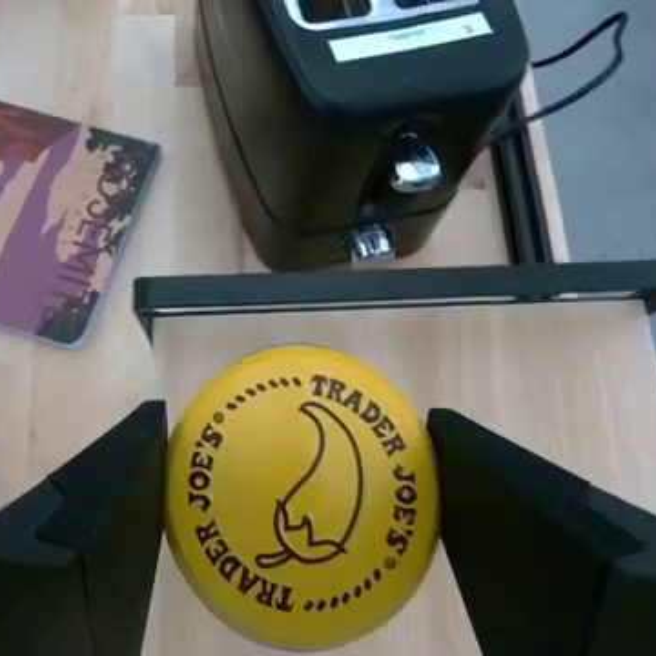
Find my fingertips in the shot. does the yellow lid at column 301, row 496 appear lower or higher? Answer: Lower
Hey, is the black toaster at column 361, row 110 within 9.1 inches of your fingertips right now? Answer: Yes
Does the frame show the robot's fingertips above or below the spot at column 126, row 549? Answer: Above
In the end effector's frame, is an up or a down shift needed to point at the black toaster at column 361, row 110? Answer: Up
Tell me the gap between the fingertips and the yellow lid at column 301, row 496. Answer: About 1.6 centimeters
